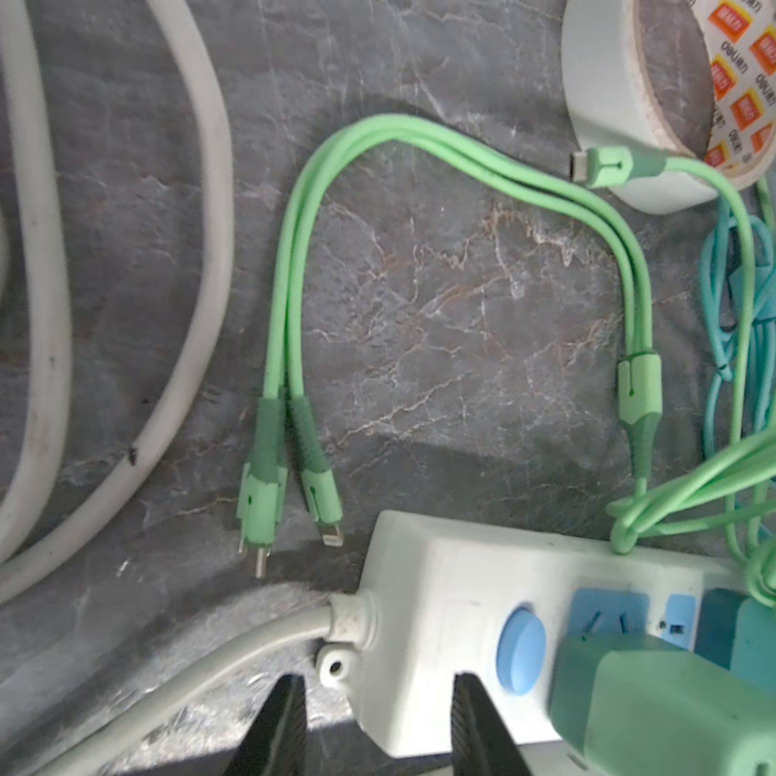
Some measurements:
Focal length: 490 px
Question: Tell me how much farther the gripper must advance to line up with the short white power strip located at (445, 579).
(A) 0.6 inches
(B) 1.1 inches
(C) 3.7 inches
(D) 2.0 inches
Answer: B

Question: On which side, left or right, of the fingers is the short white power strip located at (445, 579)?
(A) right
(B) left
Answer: A

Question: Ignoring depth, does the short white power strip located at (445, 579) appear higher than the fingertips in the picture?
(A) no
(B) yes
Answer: B

